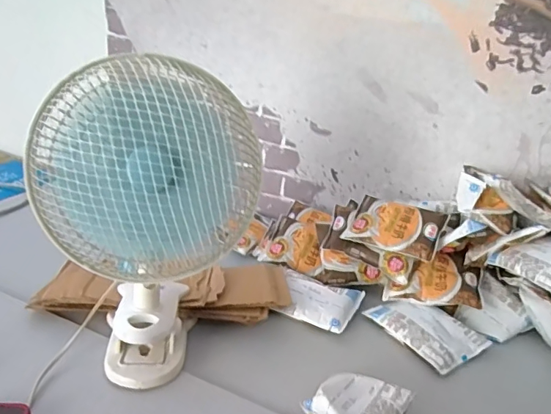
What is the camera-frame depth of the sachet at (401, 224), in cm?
70.1
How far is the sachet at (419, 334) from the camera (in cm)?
63.4
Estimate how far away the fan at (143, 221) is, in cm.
50.9
